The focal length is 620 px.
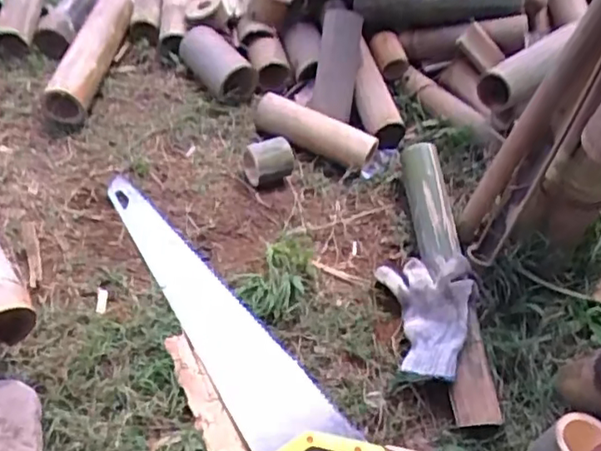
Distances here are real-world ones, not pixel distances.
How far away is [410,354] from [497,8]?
0.69 m

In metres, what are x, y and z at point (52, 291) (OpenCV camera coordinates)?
(-0.311, 0.083, 0.778)

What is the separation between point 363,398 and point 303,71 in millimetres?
578

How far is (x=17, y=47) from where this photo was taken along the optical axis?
1084 millimetres

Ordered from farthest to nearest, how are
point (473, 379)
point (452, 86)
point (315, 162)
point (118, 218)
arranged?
point (452, 86) > point (315, 162) > point (118, 218) > point (473, 379)

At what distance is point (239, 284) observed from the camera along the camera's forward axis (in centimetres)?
81.4

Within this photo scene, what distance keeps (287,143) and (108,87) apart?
1.162 ft

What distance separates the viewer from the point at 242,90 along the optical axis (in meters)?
1.02

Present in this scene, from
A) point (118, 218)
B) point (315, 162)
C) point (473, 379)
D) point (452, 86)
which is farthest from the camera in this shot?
point (452, 86)

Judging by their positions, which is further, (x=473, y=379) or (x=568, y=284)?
(x=568, y=284)

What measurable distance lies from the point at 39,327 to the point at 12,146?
33.0cm

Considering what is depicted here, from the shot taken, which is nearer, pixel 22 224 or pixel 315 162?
pixel 22 224

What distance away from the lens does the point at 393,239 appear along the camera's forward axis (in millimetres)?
906

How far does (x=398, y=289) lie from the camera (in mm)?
830

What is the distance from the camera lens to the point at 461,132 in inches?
39.12

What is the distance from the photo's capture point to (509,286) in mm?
862

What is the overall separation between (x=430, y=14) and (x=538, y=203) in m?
0.46

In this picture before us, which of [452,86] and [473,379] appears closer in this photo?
[473,379]

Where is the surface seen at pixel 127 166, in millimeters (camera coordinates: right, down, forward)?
(-257, -88, 922)

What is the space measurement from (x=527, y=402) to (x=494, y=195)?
27.2 cm

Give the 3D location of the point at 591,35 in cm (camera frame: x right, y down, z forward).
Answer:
(31.6, -20.7, 67.2)

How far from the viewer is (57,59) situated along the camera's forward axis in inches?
43.77

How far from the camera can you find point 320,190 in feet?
3.11
